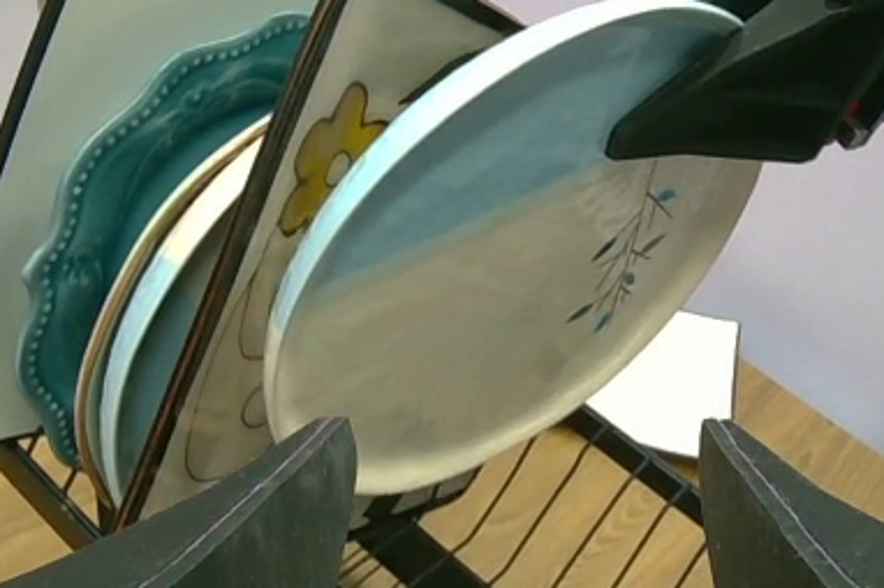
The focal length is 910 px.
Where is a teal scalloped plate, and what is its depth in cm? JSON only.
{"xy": [218, 86], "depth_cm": 29.8}
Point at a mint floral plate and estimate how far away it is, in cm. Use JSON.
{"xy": [487, 267], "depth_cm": 29.7}
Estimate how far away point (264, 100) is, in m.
0.32
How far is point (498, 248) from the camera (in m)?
0.29
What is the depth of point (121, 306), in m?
0.26
